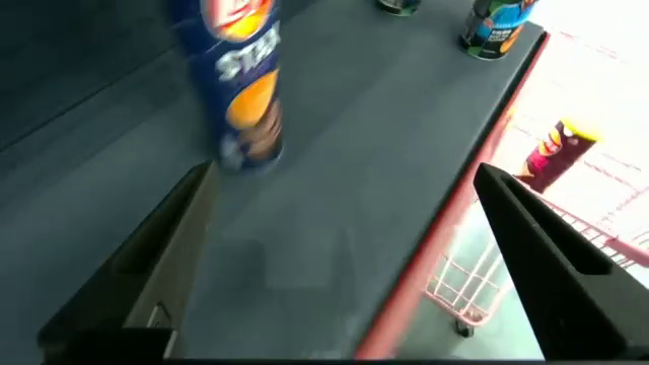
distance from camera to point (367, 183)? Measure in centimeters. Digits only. 31.1
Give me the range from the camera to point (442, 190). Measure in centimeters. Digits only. 30.8
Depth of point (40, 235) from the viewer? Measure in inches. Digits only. 10.7
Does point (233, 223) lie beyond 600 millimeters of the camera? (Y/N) N
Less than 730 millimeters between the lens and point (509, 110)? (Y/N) Y
